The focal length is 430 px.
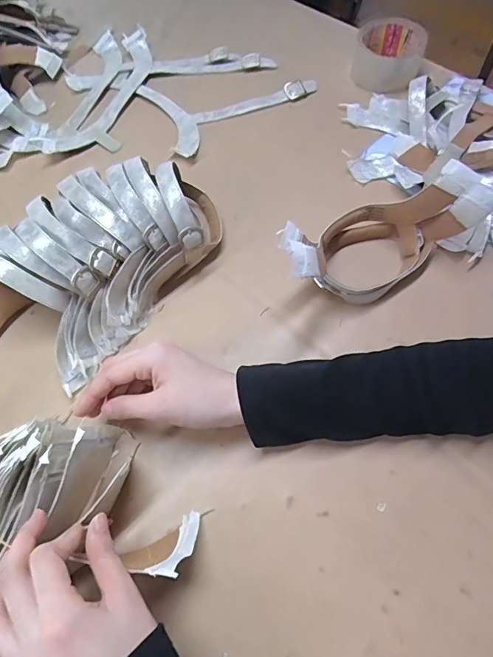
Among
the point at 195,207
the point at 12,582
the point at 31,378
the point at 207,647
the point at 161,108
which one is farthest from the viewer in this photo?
the point at 161,108

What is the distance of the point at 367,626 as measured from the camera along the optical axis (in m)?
0.31

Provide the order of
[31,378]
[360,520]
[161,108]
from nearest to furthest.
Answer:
[360,520], [31,378], [161,108]

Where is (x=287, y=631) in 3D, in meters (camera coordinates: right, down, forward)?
(0.029, 0.217, 0.307)

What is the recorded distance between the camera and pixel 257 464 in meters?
0.36

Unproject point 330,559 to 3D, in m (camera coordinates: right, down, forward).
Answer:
(0.064, 0.176, 0.327)

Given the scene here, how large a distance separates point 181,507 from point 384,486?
0.547 ft

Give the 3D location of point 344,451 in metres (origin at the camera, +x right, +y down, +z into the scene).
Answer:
(0.082, 0.103, 0.362)

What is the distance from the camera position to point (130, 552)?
0.33 m

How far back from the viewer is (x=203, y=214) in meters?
0.50

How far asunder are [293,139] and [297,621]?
1.689ft

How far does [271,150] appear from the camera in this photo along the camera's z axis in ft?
1.80

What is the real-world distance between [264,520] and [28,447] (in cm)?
18.7

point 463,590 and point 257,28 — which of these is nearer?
point 463,590

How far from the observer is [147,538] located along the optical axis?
34.0 cm

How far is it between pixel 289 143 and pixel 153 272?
264 mm

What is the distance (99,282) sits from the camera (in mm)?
410

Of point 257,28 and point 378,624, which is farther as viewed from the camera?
point 257,28

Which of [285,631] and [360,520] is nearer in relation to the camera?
[285,631]

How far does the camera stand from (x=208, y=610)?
1.035 feet

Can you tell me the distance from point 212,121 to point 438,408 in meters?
0.46

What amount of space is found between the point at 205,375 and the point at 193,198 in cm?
24.4

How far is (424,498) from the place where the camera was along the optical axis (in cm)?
34.5
